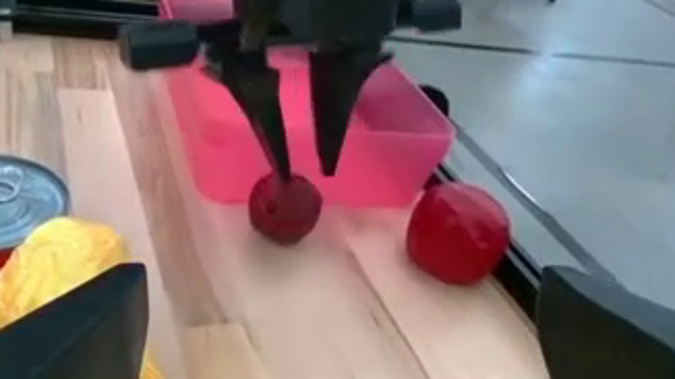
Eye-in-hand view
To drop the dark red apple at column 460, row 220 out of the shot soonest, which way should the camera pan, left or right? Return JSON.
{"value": "left"}
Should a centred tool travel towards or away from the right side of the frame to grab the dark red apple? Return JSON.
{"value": "towards"}
